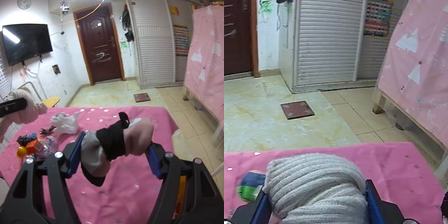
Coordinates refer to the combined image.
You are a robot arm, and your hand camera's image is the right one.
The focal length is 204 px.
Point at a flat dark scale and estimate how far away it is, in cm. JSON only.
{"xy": [297, 110], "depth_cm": 190.0}
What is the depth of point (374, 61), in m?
2.30
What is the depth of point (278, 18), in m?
2.06
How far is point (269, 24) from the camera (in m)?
2.12
